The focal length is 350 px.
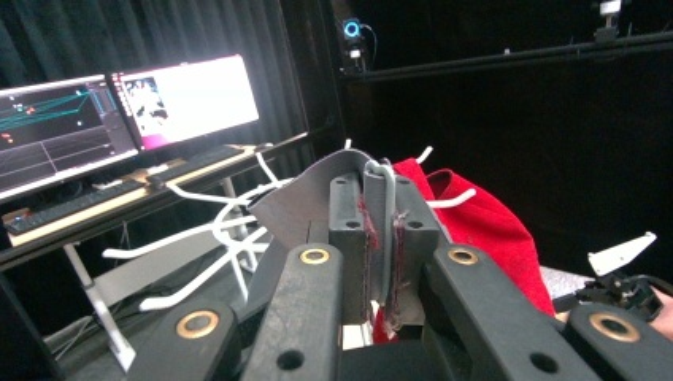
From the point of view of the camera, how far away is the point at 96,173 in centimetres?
146.3

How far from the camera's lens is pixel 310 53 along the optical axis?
60.40 inches

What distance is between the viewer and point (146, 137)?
153.7 centimetres

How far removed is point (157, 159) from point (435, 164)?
4.351 feet

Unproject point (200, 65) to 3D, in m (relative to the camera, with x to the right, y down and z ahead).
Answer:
(-0.652, -0.601, 1.645)

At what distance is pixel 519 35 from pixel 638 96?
1.258 ft

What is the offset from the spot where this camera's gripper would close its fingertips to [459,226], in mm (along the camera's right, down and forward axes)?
(91, 21, 170)

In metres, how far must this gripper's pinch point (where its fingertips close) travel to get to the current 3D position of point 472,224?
0.20

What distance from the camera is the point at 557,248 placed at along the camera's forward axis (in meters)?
1.30

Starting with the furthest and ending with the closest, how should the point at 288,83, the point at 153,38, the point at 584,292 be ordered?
the point at 288,83 → the point at 153,38 → the point at 584,292

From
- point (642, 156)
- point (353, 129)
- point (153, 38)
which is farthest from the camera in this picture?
point (153, 38)

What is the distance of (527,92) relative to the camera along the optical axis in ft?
3.80

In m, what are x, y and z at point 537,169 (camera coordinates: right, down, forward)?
(0.724, -0.080, 1.238)

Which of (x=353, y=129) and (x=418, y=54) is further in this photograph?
(x=353, y=129)

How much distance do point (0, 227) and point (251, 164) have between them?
87.5 cm

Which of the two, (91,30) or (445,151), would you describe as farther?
(91,30)

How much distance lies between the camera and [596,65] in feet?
3.30

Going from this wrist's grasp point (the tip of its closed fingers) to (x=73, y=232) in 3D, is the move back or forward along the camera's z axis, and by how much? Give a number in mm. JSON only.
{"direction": "forward", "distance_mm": 816}

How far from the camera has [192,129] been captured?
65.69 inches

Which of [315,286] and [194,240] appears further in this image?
[194,240]

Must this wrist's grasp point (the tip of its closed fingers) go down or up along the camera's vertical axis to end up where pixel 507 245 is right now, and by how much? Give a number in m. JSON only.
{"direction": "down", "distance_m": 0.037}

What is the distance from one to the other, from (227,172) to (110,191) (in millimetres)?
506

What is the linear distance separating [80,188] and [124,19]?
0.99m

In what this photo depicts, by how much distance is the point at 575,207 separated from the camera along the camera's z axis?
120.0 centimetres

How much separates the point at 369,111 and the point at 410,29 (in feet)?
1.36

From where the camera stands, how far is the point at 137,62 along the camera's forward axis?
1.87 m

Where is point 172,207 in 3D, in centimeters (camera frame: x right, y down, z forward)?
(-99.5, 9.7, 207.9)
